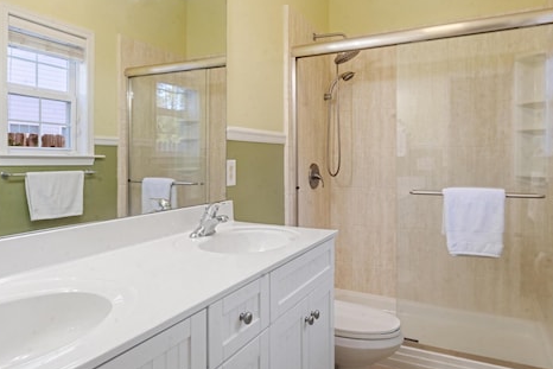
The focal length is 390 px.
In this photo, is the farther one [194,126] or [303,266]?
[194,126]

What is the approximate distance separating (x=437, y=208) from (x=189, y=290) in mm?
2066

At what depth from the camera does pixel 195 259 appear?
3.89 ft

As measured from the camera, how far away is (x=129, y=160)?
1352 millimetres

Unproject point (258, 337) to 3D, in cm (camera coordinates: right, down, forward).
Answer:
(-5, 42, 109)

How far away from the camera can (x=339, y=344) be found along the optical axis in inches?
70.8

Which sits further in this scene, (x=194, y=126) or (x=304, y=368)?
(x=194, y=126)

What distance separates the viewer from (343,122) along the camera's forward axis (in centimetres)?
288

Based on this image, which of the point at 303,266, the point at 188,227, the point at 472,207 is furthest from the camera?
the point at 472,207

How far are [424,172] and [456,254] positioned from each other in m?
0.56

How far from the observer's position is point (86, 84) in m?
1.18

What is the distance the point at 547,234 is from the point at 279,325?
1827 mm

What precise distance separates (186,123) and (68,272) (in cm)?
81

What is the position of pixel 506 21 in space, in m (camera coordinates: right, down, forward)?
(1.14, -0.81, 1.91)

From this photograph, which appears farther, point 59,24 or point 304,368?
point 304,368

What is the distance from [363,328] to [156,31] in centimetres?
159

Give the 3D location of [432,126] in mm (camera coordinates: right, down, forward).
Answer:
(1025, -386, 2554)

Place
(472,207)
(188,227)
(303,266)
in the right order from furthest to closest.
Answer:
1. (472,207)
2. (188,227)
3. (303,266)

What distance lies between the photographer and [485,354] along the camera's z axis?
7.13 ft

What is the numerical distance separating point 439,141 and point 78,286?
228 cm

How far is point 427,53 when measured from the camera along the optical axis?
8.28ft

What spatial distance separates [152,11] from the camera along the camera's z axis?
1439mm

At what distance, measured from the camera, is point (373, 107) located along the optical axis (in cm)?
279
